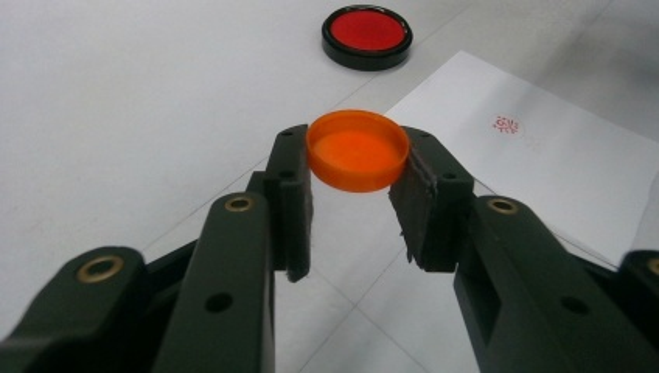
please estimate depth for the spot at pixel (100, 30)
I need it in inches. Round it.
~10 in
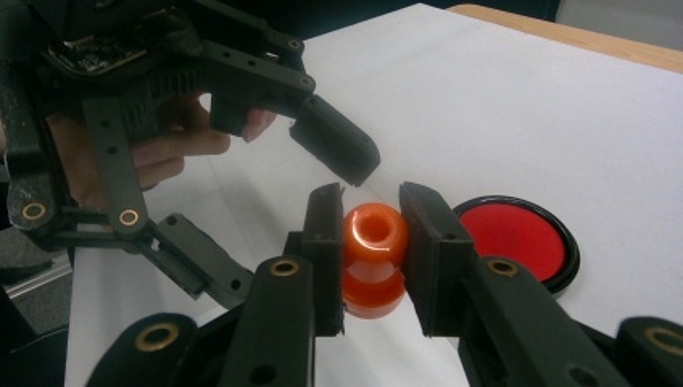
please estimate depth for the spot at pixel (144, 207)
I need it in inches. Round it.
~4 in
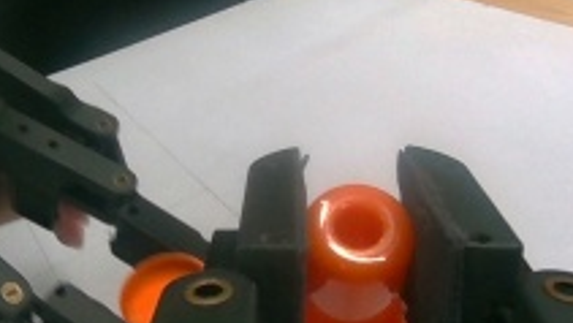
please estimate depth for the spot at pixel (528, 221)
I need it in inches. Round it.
~11 in
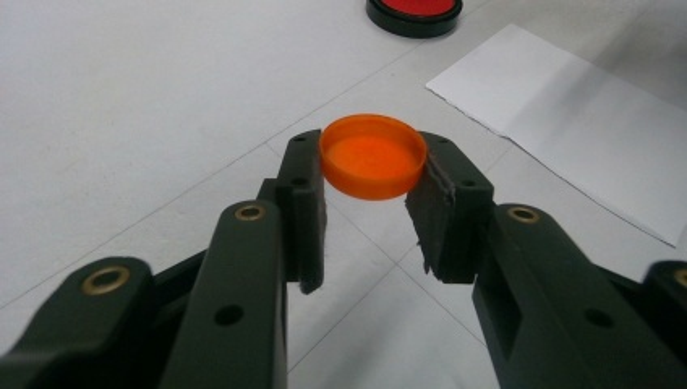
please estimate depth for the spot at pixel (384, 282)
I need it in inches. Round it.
~6 in
